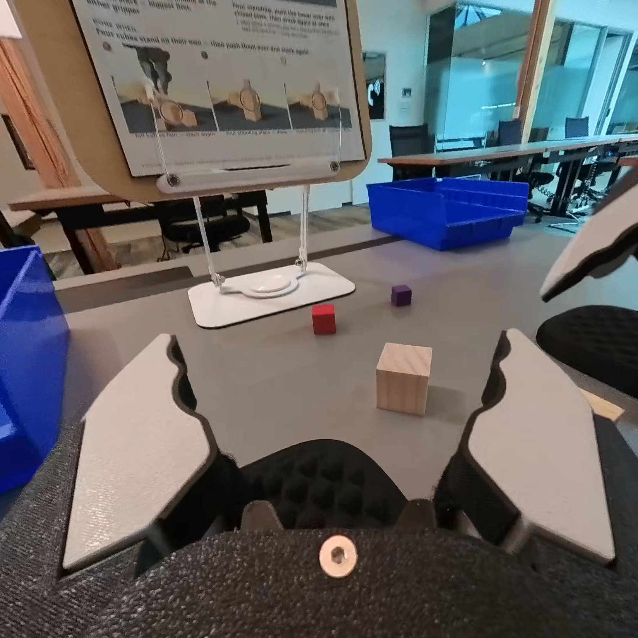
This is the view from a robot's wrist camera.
How far off is point (355, 404) from the grey table located at (269, 390)? A rough figure will do.
Roughly 78 mm

What's the range from the camera to the red cube located at (324, 319)? A rough figure will do.
Roughly 347 mm

Is the separation between the grey table located at (269, 390) and the camera under 150 mm? Write 1 for yes and 0 for no.
0

is the camera less than 400 mm away from the mid-sized wooden cube located at (404, 378)
Write 1 for yes and 0 for no.
1

dist point (146, 134) to the red cube located at (324, 319)? A rough figure will do.
Roughly 257 mm

Is point (612, 457) or is the small purple cube located at (401, 295) the farther one from the camera?
The small purple cube located at (401, 295)

Give me the depth of point (355, 404). A rough figure will do.
Roughly 251 mm

